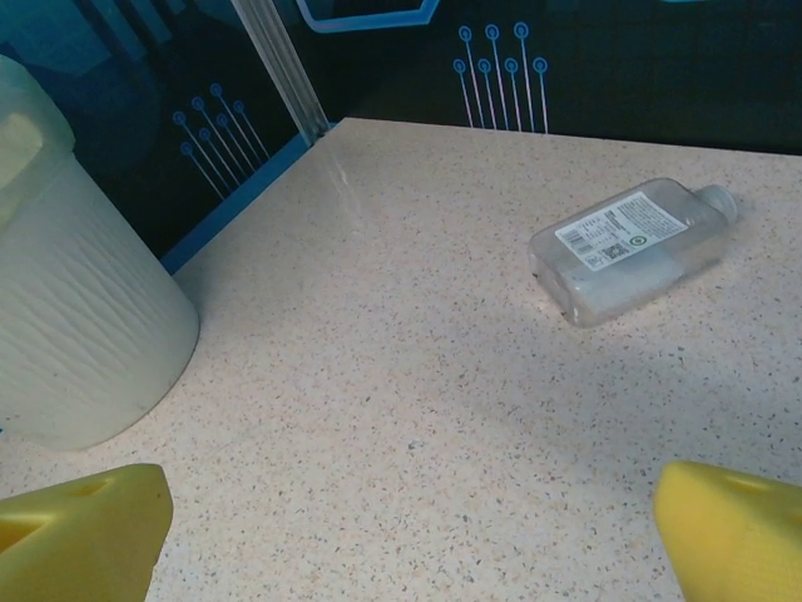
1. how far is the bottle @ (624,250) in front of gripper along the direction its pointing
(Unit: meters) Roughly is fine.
The approach-axis offset between the TCP and the bottle @ (624,250) is 0.30m.
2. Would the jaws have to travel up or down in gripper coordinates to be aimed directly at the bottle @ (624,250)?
In the gripper frame, pointing straight at the bottle @ (624,250) requires the gripper to move down.
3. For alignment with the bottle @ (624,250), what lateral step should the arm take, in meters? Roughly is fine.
The left/right displacement of the bottle @ (624,250) relative to the tool tip is 0.17m to the right.
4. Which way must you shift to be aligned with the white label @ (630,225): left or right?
The white label @ (630,225) is positioned to the gripper's right.
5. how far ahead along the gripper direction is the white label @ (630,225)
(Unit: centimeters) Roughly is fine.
Measured along the approach axis, the fingertips are short of the white label @ (630,225) by 32cm.
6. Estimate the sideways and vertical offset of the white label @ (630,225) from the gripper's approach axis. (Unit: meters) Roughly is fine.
In the end effector's frame, pointing the fingers straight at the white label @ (630,225) calls for a shift of 0.18m to the right and 0.05m down.
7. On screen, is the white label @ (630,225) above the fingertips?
Yes.
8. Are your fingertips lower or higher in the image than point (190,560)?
In the image, the fingertips appear higher than point (190,560).
